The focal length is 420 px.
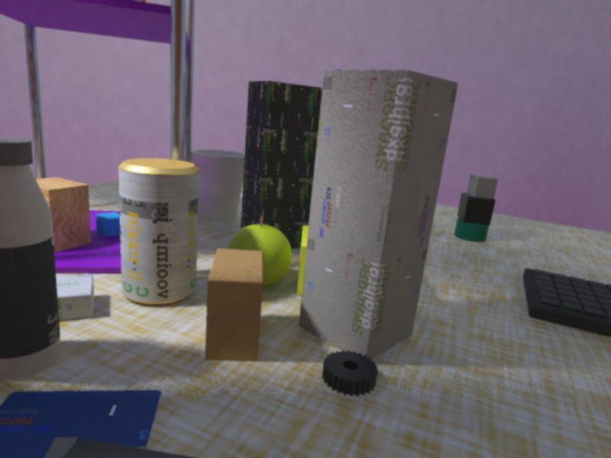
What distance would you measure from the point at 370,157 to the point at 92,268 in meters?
0.304

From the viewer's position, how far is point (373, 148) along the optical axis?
0.285 m

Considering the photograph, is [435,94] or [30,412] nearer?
[30,412]

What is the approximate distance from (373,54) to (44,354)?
108.35 inches

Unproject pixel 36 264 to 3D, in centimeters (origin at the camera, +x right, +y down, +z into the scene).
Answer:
(-16.3, 2.1, 25.5)

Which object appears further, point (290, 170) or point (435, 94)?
point (290, 170)

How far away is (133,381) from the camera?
0.893 feet

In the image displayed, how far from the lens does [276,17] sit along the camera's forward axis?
2488 mm

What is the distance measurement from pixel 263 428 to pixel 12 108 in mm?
2720

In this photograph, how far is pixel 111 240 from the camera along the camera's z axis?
1.650ft

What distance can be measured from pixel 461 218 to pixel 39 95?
64.6 cm

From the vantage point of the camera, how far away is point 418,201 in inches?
12.22

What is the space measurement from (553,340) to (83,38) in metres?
2.650

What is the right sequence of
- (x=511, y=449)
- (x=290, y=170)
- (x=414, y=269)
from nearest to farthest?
(x=511, y=449)
(x=414, y=269)
(x=290, y=170)

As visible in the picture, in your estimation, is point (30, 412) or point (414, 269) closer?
point (30, 412)

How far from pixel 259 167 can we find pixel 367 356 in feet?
0.932

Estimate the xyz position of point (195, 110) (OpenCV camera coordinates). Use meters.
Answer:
(-0.662, -0.712, 2.531)

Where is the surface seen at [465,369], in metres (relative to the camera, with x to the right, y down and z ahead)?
(0.122, 0.107, 0.323)

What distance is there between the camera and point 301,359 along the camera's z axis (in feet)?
1.032

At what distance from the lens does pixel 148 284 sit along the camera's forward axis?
362 mm

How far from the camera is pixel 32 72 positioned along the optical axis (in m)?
0.552

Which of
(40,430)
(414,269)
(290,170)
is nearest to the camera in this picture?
(40,430)

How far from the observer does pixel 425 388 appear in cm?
29.4
